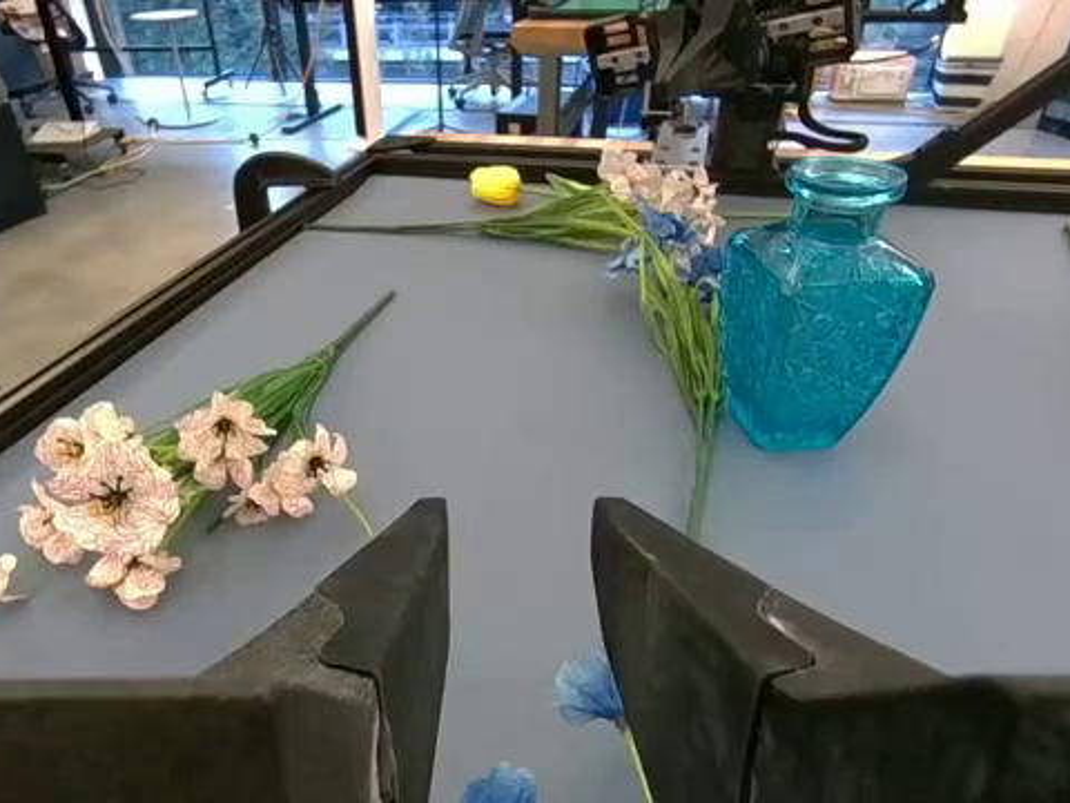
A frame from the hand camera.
<question>What is the longest dimension of the blue vase at (825, 288)? Use a full sentence.</question>
<answer>The longest side of the blue vase at (825, 288) is approximately 13.3 centimetres.</answer>
<question>Where along the depth axis is the blue vase at (825, 288), counting from the camera? Use a full sentence.</question>
<answer>The camera's distance to the blue vase at (825, 288) comes out to 29.7 centimetres.</answer>
